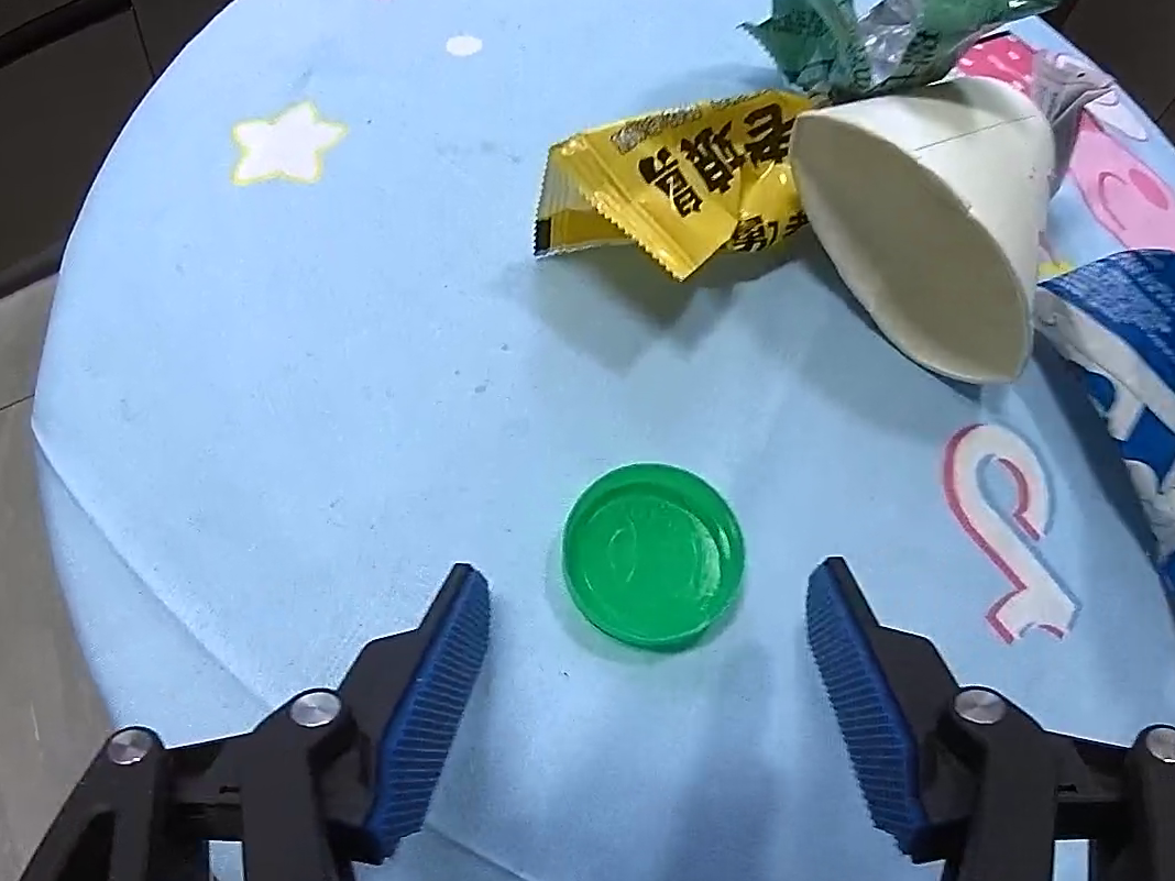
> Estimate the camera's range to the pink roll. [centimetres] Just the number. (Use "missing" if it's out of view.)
missing
> Locate the yellow wrapper with one point. (Use "missing" if it's out of view.)
[672, 183]
> Locate the green bottle cap with one point. (Use "missing" if it's out of view.)
[652, 573]
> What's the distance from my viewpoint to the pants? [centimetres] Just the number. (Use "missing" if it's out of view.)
missing
> At which pixel can you see a white paper cup, and how far away, in centimetres? (Use "missing" if it's out of view.)
[925, 227], 15.0 cm
